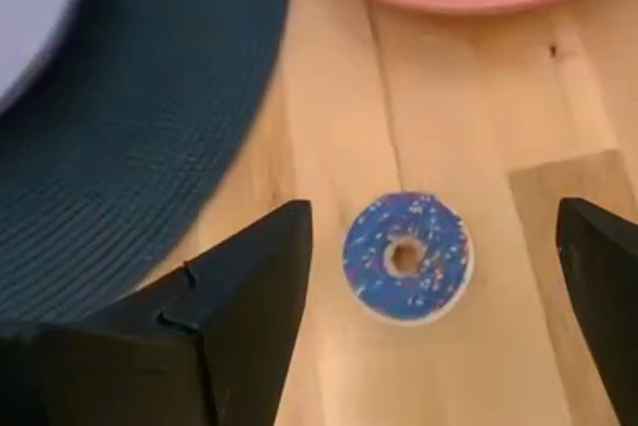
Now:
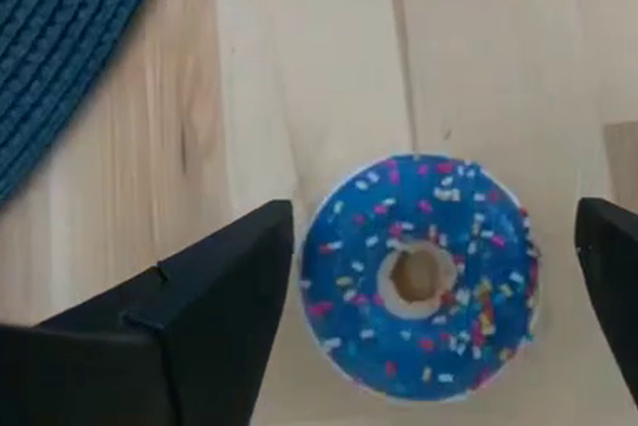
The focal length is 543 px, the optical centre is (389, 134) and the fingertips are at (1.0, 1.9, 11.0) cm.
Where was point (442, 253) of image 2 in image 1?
[417, 242]
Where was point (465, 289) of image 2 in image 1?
[428, 258]
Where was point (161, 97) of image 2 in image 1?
[260, 177]
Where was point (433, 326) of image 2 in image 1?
[412, 278]
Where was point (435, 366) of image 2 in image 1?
[413, 297]
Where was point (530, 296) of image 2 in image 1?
[462, 258]
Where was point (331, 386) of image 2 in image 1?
[362, 324]
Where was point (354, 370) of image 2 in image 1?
[371, 302]
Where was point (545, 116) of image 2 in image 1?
[473, 169]
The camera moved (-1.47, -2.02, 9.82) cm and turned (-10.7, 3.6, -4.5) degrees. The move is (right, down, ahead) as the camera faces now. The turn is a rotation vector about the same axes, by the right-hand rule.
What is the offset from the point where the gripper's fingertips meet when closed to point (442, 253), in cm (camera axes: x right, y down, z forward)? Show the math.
In image 1: (417, 242)
Lens distortion: small
Without the rotation = (417, 242) rotated by (10.7, -3.6, 4.5) degrees = (378, 140)
Disparity in y = 140 - 253 = -113 px
Pixels from centre = 140 - 134 = 6 px
Depth = (focal length × move down - pixels from centre × move ahead) / disparity = (543 × (-2.02) - 6 × 9.82) / (-113) = (-1096.86 - 58.92) / (-113) = -1155.78 / (-113) = 10.2 cm
Right of the camera = (x - centre x) × depth / focal length = (442 - 389) × 10.2 / 543 = 1.0 cm
Down from the camera = (y - centre y) × depth / focal length = (253 - 134) × 10.2 / 543 = 2.2 cm
From the fingertips = (right, down, depth) - fingertips = (1.0, 2.2, 10.2) - (1.0, 1.9, 11.0) = (0.0, 0.3, -0.8) cm
Between the fingers? yes
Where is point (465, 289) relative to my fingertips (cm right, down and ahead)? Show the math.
In image 1: (428, 258)
Lens distortion: small
Without the rotation = (428, 258) rotated by (10.7, -3.6, 4.5) degrees = (388, 156)
Disparity in y = 156 - 289 = -133 px
Pixels from centre = 156 - 134 = 22 px
Depth = (focal length × move down - pixels from centre × move ahead) / disparity = (543 × (-2.02) - 22 × 9.82) / (-133) = (-1096.86 - 216.04) / (-133) = -1312.9 / (-133) = 9.9 cm
Right of the camera = (x - centre x) × depth / focal length = (465 - 389) × 9.9 / 543 = 1.4 cm
Down from the camera = (y - centre y) × depth / focal length = (289 - 134) × 9.9 / 543 = 2.8 cm
From the fingertips = (right, down, depth) - fingertips = (1.4, 2.8, 9.9) - (1.0, 1.9, 11.0) = (0.4, 0.9, -1.1) cm
Between the fingers? yes
